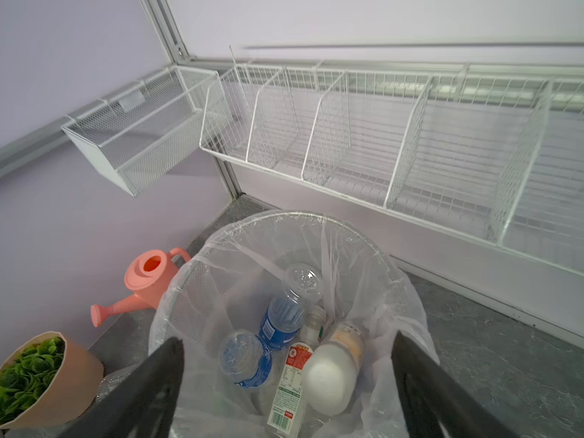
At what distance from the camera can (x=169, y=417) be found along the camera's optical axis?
0.09m

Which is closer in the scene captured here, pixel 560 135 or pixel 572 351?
pixel 560 135

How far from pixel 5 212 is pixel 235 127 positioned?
439 millimetres

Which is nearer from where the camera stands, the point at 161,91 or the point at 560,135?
the point at 560,135

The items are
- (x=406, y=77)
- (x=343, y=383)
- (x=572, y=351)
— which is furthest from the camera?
(x=572, y=351)

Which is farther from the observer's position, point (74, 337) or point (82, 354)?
point (74, 337)

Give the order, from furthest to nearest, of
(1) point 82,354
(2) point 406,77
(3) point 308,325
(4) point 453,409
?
1. (1) point 82,354
2. (3) point 308,325
3. (2) point 406,77
4. (4) point 453,409

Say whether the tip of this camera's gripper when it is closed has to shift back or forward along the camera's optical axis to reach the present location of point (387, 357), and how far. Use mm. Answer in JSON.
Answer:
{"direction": "forward", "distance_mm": 137}

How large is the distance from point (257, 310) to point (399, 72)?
1.263 feet

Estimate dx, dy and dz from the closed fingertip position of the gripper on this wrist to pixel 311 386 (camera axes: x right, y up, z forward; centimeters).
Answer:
(2.3, -12.8, 18.6)

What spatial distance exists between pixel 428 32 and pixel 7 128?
640 mm

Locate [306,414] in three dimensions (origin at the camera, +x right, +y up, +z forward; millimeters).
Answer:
(18, -235, 323)

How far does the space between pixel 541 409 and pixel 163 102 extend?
85.5cm

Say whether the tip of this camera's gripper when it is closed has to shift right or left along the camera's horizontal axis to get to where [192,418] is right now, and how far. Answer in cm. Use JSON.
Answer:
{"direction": "left", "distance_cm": 9.1}

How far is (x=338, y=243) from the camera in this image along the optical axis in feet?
1.08

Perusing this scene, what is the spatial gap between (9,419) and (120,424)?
58.4 centimetres

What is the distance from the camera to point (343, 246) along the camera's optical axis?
0.32 m

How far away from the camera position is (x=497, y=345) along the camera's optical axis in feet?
1.49

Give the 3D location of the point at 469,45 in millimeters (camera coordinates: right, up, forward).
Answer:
(193, 176, 269)

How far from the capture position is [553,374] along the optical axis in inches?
16.43

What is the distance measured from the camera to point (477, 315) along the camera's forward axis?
488 millimetres

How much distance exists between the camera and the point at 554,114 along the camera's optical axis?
26.8cm

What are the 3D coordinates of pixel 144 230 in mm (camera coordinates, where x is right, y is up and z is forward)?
(-376, -27, 617)

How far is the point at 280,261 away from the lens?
39.1 cm

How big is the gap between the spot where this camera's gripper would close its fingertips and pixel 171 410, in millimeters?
45

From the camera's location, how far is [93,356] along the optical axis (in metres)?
0.52

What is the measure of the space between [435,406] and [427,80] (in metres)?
0.34
